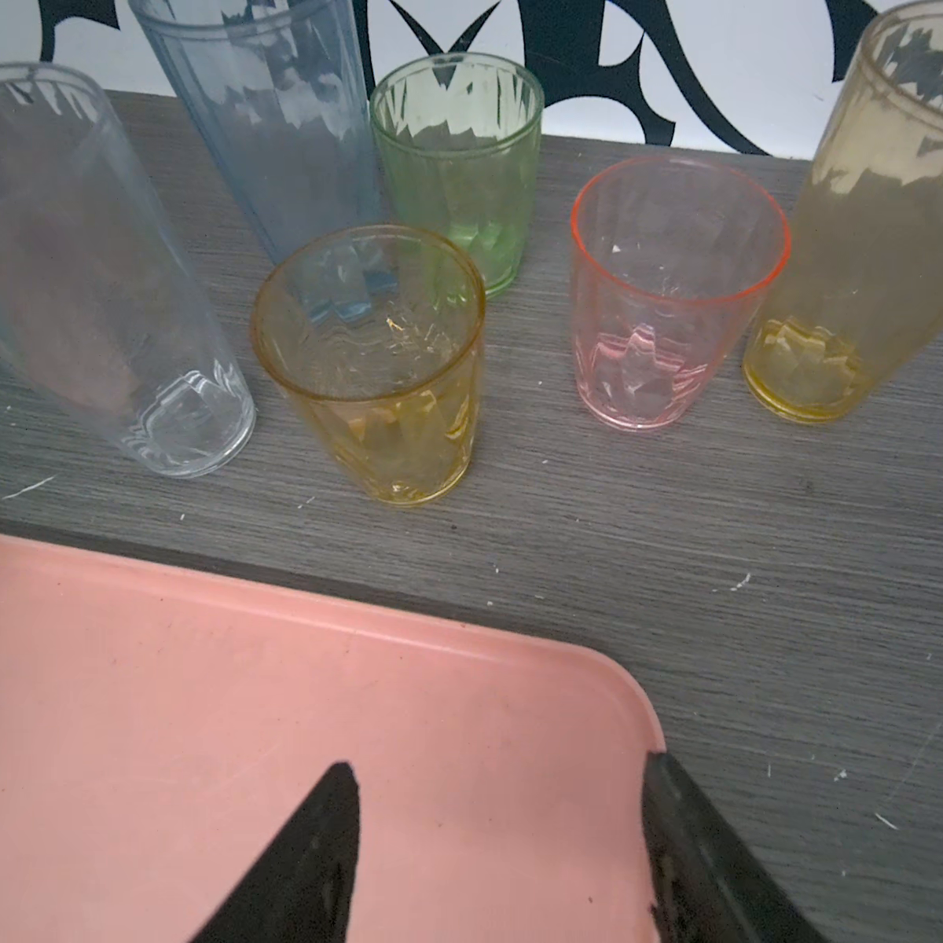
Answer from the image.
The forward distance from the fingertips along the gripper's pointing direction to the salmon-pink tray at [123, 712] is 8.7 centimetres.
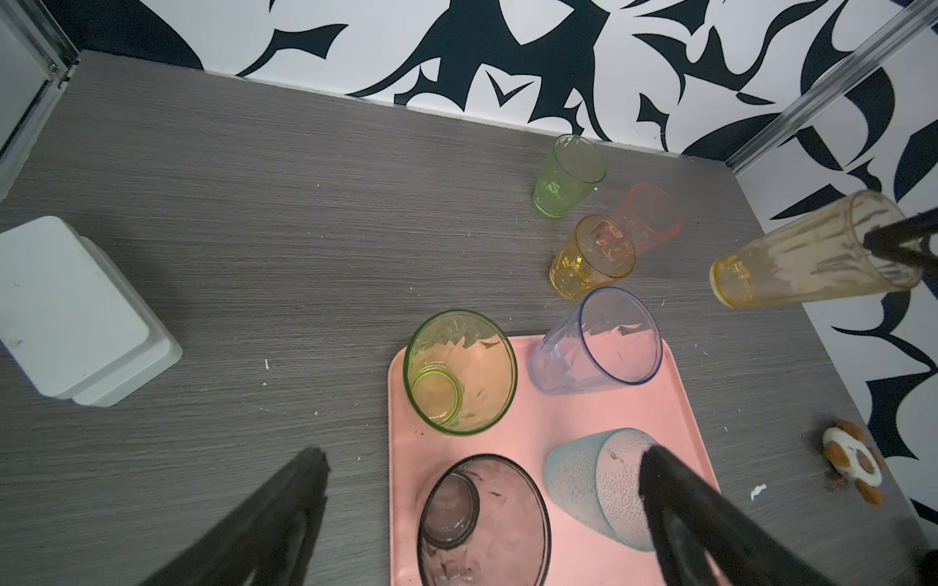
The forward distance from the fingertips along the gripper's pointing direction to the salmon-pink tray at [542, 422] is 20.6 centimetres.
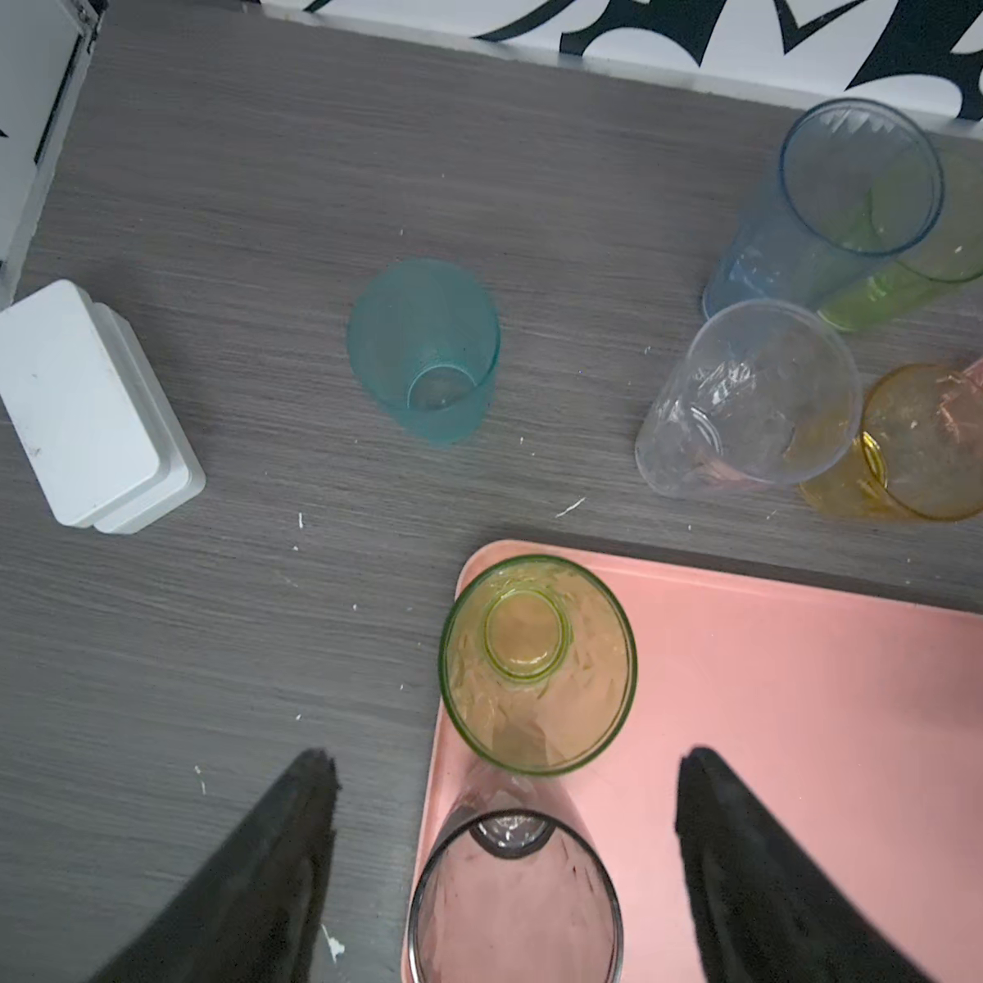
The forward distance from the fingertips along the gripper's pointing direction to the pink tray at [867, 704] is 19.5 centimetres.
